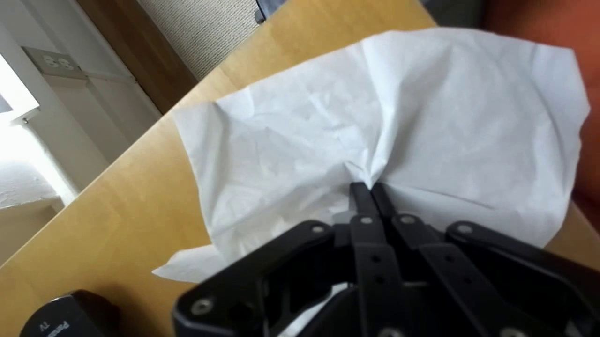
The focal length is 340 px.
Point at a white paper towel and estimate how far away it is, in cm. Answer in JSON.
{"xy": [438, 111], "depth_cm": 14.9}
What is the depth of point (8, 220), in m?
0.459
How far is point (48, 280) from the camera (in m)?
0.209
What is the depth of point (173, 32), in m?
0.997
